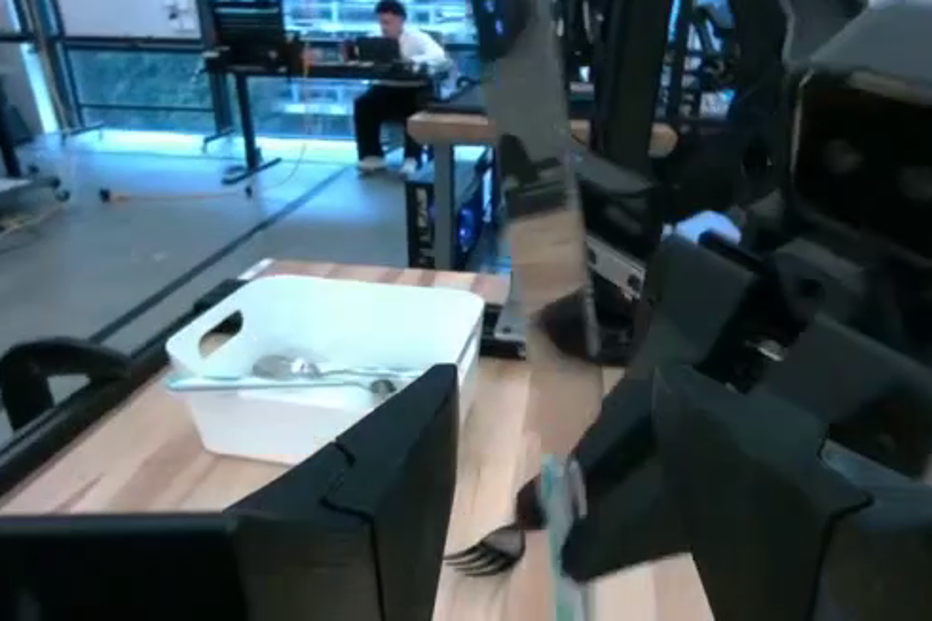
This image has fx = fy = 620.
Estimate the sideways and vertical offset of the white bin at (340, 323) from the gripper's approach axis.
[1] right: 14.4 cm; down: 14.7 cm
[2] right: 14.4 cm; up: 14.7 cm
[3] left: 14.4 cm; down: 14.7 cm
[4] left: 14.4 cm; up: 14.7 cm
3
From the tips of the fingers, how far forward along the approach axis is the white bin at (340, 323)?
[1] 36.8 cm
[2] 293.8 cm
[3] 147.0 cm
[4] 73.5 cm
1
